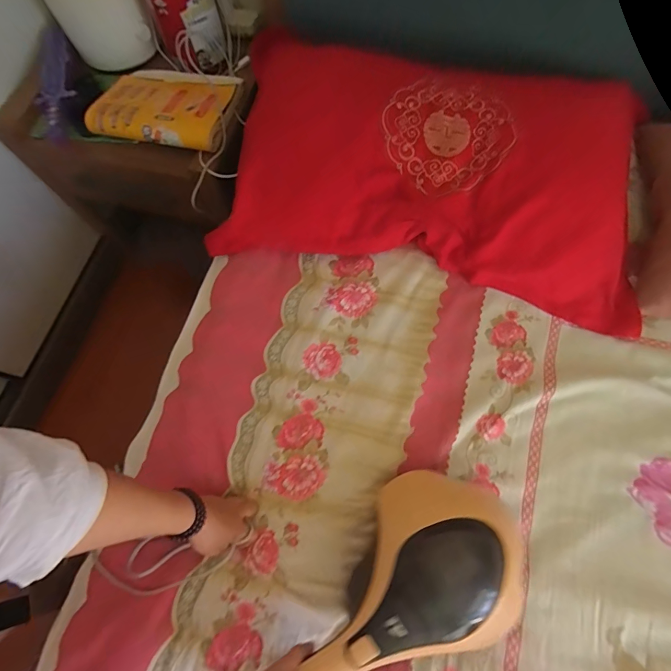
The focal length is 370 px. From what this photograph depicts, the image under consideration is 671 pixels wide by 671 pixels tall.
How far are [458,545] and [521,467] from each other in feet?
0.539

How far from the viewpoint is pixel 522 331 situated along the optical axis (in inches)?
23.80

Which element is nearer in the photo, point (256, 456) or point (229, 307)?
point (256, 456)

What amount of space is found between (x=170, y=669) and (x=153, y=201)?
80.1cm

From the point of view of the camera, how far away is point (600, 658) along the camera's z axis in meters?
0.458

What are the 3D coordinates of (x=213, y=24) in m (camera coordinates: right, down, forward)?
(-0.244, -0.625, 0.746)

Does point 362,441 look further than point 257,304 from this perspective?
No

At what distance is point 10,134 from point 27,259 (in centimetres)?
44.9

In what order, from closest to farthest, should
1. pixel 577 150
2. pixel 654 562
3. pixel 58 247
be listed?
pixel 654 562
pixel 577 150
pixel 58 247

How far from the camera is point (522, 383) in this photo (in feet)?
1.880

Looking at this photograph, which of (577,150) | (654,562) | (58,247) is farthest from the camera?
(58,247)

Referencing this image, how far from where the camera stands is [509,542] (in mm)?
458

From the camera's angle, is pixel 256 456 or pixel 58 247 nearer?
pixel 256 456

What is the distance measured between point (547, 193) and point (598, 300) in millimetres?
189

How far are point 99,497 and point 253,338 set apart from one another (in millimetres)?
328

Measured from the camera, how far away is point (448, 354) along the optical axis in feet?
1.934

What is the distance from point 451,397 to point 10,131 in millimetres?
1001

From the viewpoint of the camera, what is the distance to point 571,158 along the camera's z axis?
1.849 ft

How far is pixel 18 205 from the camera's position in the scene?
0.951 m

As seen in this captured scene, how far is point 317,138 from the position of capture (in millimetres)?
618

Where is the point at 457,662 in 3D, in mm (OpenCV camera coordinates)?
(151, 406, 460)

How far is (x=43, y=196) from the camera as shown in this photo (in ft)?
2.999

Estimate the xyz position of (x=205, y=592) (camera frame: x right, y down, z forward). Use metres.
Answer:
(-0.172, 0.340, 0.490)
